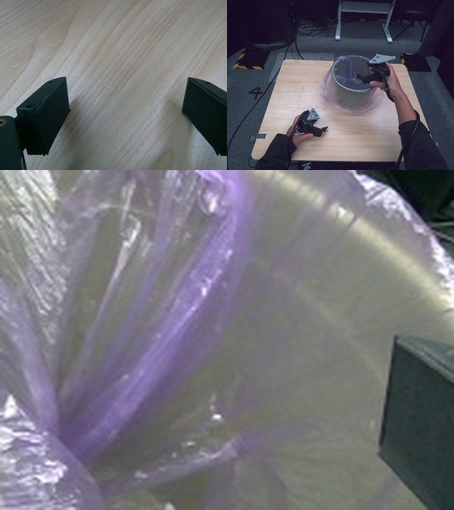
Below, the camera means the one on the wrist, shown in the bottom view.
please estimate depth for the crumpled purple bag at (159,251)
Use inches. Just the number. 6.9
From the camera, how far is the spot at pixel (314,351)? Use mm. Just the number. 181
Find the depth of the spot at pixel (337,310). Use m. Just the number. 0.176
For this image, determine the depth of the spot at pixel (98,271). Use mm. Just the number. 176
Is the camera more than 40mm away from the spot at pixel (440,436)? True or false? True
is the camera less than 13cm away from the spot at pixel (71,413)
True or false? False
